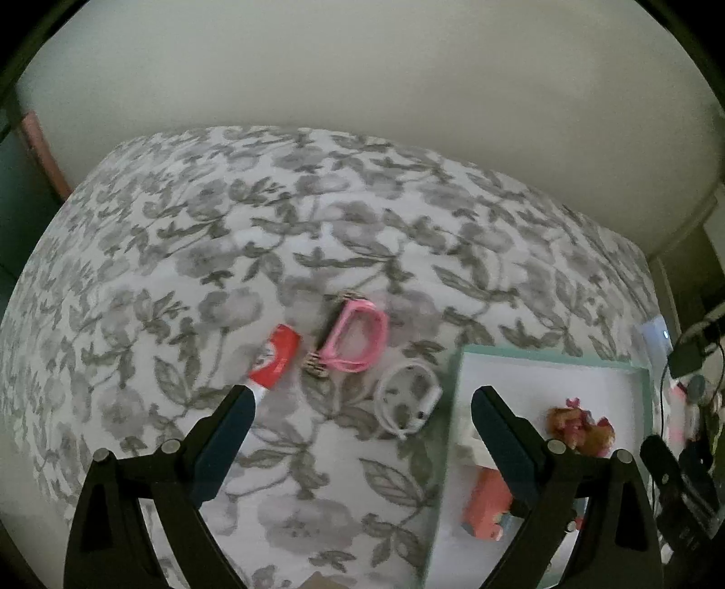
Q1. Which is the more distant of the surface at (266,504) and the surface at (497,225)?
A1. the surface at (497,225)

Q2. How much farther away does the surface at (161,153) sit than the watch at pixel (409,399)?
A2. 152 mm

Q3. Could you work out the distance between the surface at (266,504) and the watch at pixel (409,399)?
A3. 150 mm

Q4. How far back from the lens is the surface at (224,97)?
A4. 364 mm

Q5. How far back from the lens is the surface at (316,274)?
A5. 264 mm

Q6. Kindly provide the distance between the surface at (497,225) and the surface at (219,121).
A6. 540 mm

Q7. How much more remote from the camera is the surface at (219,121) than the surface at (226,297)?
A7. 158 mm

